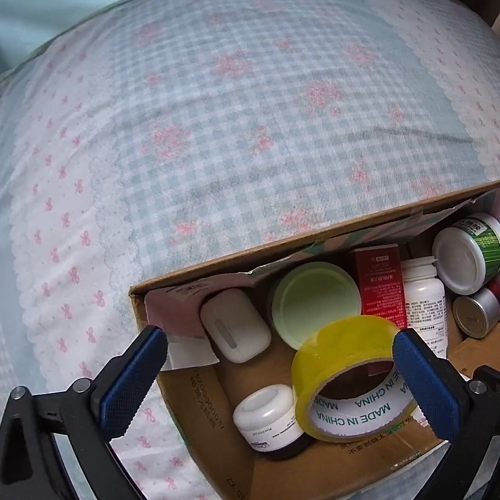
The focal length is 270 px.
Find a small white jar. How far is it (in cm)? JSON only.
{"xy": [265, 417], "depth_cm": 16.1}
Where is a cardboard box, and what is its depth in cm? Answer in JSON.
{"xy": [202, 396], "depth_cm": 15.5}
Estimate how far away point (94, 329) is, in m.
0.20
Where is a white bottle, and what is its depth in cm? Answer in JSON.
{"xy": [424, 292], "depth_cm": 19.9}
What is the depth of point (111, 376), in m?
0.07
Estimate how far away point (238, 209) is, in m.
0.23
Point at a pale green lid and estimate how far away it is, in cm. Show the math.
Pixel: (315, 294)
Edges: (273, 321), (351, 278)
Apparent span = √((351 − 273)² + (321 − 278)²) = 89 px
Physical span ≈ 6.5 cm
Distance = focal length × physical span ÷ apparent span = 270 × 6.5 ÷ 89 = 19.7 cm
